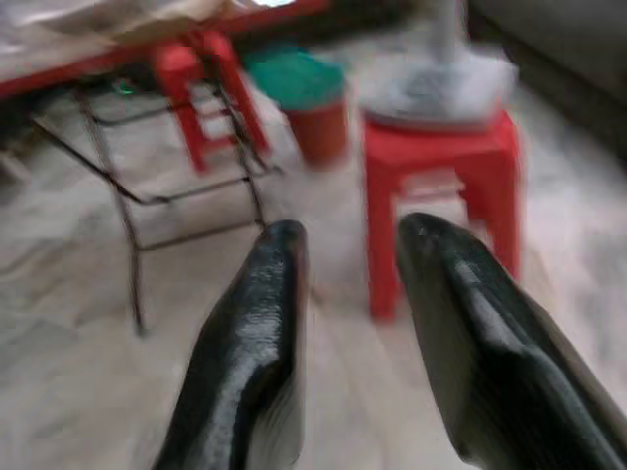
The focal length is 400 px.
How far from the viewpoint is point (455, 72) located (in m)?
0.794

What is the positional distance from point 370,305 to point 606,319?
1.667 feet

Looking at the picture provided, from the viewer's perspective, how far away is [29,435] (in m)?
0.972

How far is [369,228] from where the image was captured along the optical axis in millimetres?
813

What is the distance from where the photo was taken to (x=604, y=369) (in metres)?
0.785

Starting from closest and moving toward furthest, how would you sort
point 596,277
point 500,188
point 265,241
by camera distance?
point 265,241 < point 500,188 < point 596,277

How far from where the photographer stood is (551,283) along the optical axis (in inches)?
36.91

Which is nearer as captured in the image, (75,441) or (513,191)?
(513,191)

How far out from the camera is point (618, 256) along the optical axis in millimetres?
953

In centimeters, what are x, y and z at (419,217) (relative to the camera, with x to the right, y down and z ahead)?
(2.4, -0.3, 8.8)

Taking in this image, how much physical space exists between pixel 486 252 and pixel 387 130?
2.455 ft

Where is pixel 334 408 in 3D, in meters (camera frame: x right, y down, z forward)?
(0.051, 0.382, 0.856)

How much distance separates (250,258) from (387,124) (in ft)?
2.492

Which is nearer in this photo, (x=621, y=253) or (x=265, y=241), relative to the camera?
(x=265, y=241)

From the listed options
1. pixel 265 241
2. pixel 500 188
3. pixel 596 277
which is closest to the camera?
pixel 265 241

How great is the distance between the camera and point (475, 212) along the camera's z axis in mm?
1053

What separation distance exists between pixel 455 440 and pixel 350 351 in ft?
2.961

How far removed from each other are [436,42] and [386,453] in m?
0.809

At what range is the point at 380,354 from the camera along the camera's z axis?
91.4 cm

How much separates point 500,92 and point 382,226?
0.347 metres

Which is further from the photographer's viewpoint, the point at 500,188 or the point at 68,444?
the point at 68,444

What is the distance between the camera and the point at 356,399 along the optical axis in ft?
2.814

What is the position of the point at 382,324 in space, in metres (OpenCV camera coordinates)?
(0.175, 0.226, 0.970)
